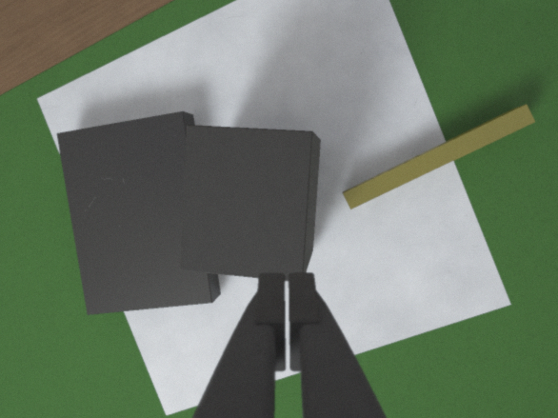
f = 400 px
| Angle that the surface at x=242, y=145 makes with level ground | 0° |
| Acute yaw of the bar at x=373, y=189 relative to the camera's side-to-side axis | 27° |
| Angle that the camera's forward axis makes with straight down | 11° |
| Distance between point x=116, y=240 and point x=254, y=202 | 159 millimeters |
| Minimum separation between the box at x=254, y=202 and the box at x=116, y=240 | 9 millimeters |
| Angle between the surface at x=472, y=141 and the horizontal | 0° |
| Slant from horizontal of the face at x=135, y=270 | 0° |
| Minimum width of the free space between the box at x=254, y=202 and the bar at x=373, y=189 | 21 millimeters |
